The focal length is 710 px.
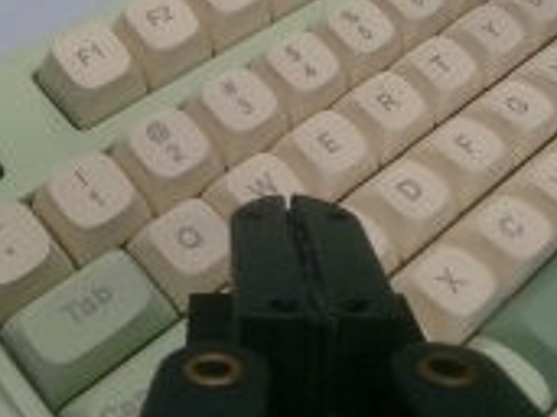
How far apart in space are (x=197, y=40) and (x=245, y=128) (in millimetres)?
27

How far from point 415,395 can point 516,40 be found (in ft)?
0.434

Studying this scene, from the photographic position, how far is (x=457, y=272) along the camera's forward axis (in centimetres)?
13.9

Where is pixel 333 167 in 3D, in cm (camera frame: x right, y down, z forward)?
(1.1, -0.8, 14.9)

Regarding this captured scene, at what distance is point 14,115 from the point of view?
148mm

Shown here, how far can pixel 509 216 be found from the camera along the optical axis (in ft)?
0.486

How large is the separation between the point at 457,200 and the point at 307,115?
0.121ft

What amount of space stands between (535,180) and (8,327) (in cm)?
11.0

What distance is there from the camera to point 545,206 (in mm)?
151

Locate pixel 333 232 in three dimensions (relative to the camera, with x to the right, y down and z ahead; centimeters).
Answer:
(0.7, 0.3, 9.0)

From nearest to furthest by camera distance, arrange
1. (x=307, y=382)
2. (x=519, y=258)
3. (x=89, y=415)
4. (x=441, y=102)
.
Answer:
(x=307, y=382) < (x=89, y=415) < (x=519, y=258) < (x=441, y=102)

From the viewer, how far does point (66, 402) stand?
0.391 feet

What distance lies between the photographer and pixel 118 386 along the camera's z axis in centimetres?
11.7

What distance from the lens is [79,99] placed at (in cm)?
14.6

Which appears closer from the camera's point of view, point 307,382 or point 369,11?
point 307,382

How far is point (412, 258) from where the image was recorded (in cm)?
14.5

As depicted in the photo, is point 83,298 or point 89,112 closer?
point 83,298

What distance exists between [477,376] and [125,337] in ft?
0.229

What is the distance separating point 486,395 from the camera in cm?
6.8

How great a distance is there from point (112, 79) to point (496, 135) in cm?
8.4

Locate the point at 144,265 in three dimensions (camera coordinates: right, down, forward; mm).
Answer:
(-26, 11, 133)

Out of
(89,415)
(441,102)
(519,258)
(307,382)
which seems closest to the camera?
(307,382)
